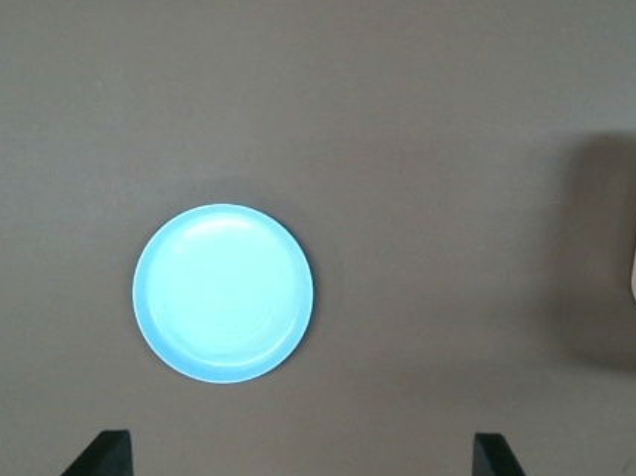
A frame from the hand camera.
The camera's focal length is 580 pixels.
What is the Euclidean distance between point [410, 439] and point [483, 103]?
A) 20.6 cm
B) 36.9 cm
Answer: B
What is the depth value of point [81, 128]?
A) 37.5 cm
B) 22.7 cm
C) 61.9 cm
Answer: C
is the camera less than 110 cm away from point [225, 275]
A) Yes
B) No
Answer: A
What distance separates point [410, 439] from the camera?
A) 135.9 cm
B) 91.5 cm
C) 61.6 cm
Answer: C
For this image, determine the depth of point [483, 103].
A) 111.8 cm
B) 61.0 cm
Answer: B
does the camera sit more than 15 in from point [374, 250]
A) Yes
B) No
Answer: A
